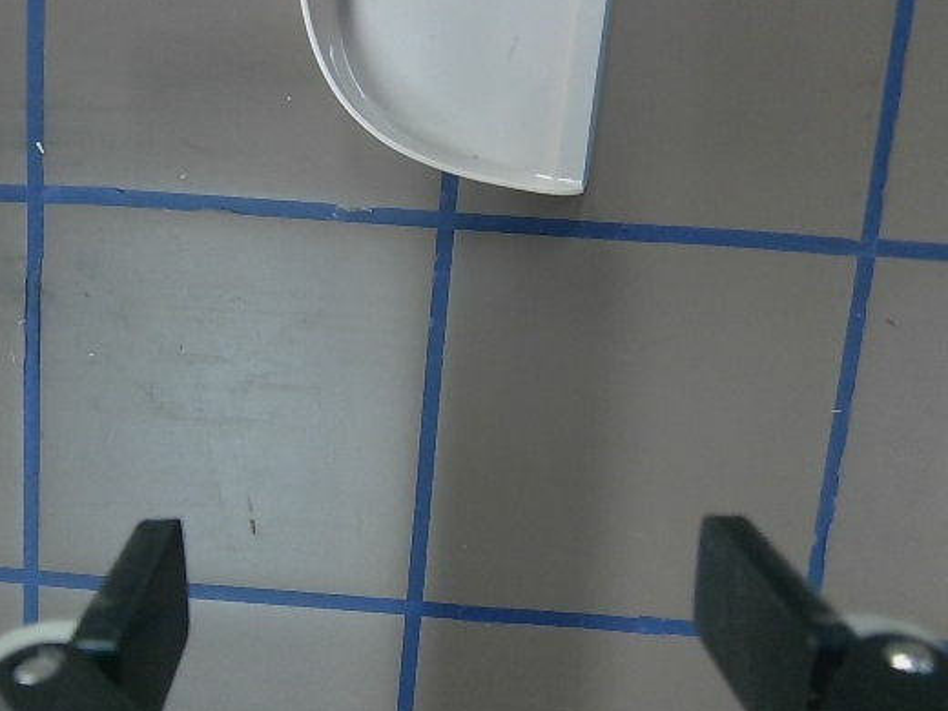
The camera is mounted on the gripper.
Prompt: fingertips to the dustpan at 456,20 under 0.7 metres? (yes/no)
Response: yes

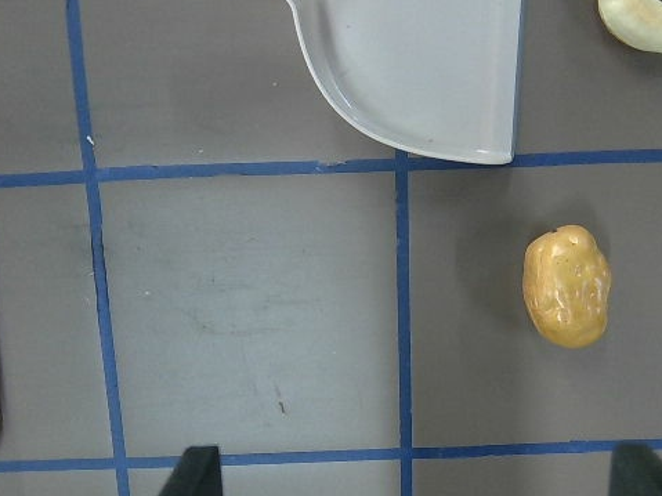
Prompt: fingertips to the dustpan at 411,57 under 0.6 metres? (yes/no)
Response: yes

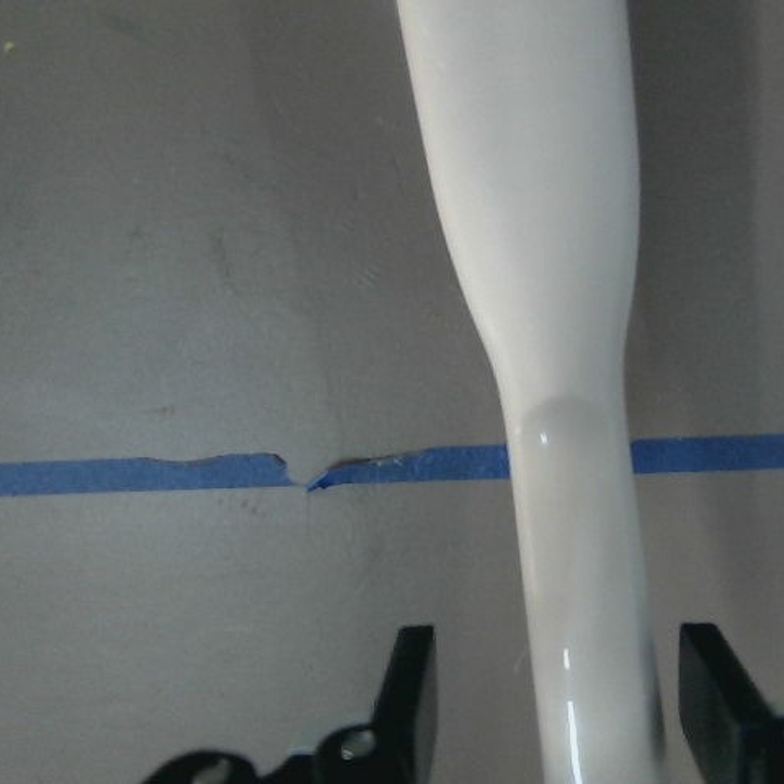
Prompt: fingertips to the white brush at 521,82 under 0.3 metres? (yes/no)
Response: yes

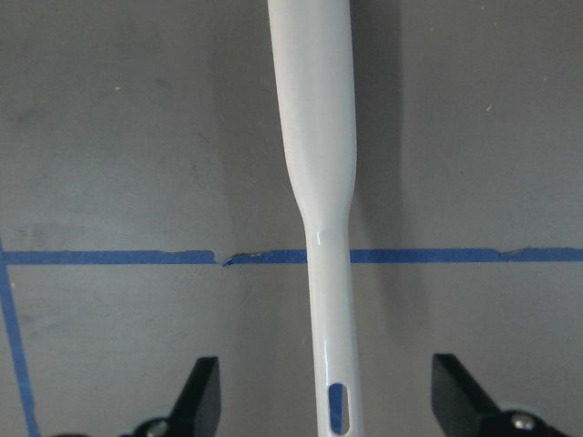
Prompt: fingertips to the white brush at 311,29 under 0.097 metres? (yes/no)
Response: no

